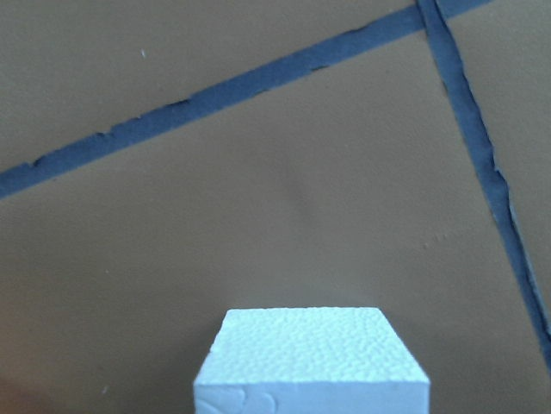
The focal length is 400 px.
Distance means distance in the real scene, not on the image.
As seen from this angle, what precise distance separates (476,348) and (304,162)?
10.0 centimetres

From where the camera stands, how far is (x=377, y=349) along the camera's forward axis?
11.9 centimetres

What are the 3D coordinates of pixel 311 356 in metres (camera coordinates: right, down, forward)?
(0.010, 0.042, 0.116)

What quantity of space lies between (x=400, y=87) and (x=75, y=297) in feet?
0.503

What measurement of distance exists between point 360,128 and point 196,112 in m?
0.064

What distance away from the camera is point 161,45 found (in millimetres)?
156

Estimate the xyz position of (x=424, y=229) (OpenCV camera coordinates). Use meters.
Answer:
(0.058, 0.008, 0.156)

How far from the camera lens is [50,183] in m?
0.160

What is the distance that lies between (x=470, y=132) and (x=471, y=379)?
0.097 metres

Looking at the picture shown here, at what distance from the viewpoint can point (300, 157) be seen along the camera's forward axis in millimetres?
156

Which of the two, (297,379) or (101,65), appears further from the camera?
(101,65)

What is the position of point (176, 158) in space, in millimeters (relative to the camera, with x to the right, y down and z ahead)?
(-39, -20, 158)

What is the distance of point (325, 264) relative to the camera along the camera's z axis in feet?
0.518

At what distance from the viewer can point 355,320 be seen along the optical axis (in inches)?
5.66

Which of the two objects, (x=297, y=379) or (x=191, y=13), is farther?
(x=191, y=13)

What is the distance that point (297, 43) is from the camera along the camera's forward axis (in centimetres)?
15.4

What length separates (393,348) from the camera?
119mm

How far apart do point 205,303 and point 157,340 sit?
2.5cm

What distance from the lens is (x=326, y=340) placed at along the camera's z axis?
0.127 m

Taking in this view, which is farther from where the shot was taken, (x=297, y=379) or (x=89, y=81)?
(x=89, y=81)

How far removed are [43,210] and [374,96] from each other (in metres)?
0.138
